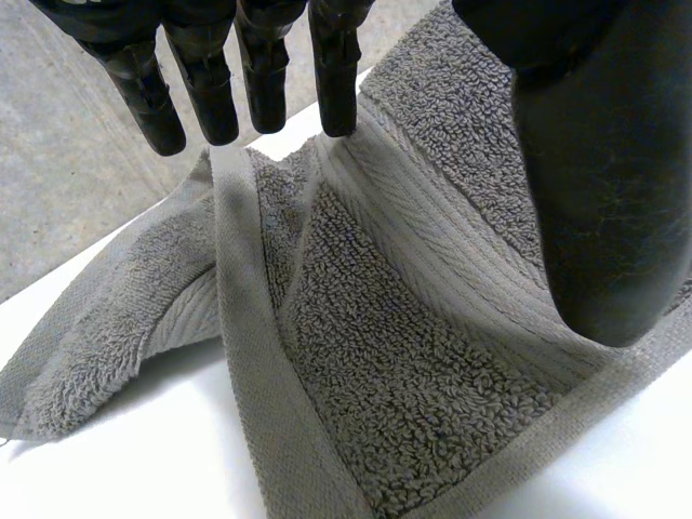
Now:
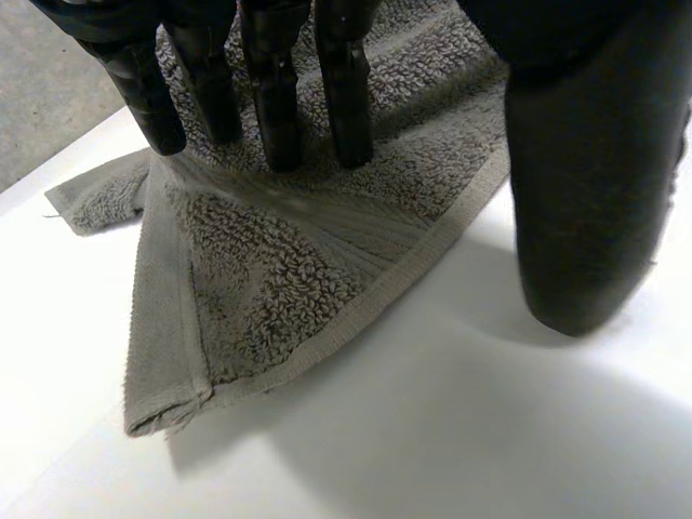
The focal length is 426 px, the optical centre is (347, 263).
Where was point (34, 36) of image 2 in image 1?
[45, 161]
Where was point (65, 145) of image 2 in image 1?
[61, 262]
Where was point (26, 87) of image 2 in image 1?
[30, 207]
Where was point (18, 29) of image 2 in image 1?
[32, 156]
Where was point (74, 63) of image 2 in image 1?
[81, 184]
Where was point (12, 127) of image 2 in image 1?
[10, 246]
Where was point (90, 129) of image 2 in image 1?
[89, 245]
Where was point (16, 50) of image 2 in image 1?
[27, 174]
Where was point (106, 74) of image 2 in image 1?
[111, 193]
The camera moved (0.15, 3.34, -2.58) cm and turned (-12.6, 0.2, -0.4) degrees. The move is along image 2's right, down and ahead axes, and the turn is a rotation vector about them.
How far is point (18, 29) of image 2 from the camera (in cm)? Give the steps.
In image 1: (32, 156)
Lens distortion: small
With the camera's turn undone = (32, 156) rotated by (12.6, -0.2, 0.4) degrees = (3, 46)
Disparity in y = 46 - 29 = 17 px
Pixels from centre = 46 - 263 = -217 px
Depth = (focal length × move down - pixels from centre × move ahead) / disparity = (426 × 3.34 - (-217) × (-2.58)) / 17 = (1422.84 - 559.86) / 17 = 862.98 / 17 = 50.8 cm
